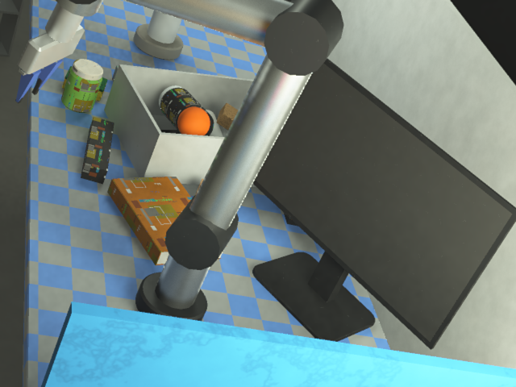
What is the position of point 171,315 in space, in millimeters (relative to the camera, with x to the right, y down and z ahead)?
(-145, 205, 1599)

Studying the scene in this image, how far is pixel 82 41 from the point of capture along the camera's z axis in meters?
2.350

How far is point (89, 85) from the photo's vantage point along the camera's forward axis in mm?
2035

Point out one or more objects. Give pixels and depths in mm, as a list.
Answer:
- monitor (374, 214): 1710 mm
- jar (82, 85): 2032 mm

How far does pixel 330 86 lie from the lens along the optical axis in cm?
173.1

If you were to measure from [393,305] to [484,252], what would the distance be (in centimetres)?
22.0

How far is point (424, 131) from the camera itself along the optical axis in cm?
223.7

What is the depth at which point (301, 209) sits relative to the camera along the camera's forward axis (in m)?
1.827

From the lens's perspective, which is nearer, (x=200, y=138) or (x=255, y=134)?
(x=255, y=134)

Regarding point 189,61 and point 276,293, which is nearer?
point 276,293

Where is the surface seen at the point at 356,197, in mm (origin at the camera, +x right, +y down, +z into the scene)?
(179, 8, 1732)

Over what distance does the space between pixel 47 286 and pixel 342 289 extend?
1.962ft

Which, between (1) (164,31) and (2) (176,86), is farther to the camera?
(1) (164,31)

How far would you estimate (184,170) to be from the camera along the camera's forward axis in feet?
6.493

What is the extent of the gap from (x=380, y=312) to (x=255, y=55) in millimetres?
834

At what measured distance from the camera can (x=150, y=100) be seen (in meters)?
2.152

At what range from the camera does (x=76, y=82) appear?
6.665 feet

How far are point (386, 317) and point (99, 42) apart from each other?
0.975m
